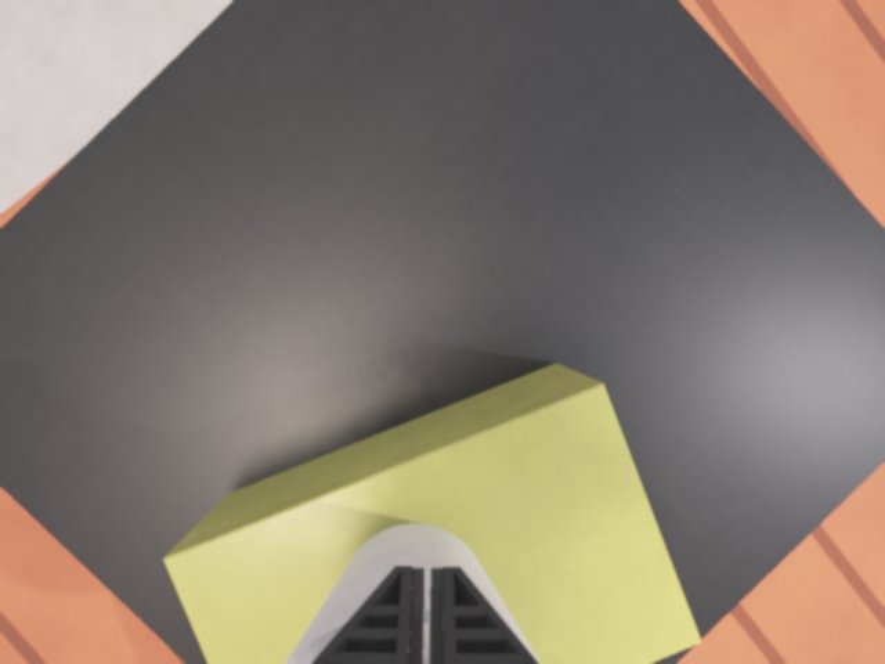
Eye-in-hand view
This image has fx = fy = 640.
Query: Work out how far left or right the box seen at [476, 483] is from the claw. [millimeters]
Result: Right 15 mm
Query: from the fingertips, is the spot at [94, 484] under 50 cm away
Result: Yes
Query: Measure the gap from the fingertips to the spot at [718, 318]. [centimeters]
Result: 22.1 cm
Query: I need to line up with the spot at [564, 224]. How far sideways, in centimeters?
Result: Right 5.9 cm
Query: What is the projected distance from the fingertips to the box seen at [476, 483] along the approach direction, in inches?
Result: 3.3 in
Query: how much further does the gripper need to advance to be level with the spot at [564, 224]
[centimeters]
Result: 19.2 cm
